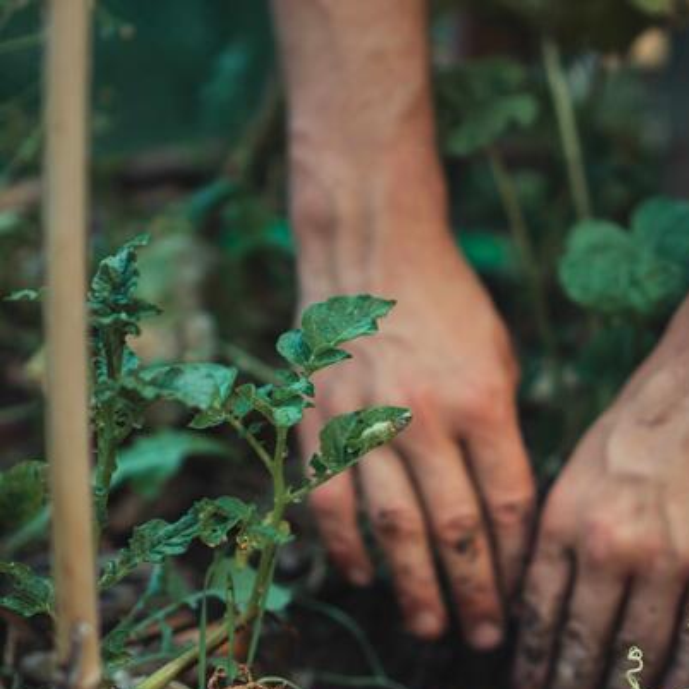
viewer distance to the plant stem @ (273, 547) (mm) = 745
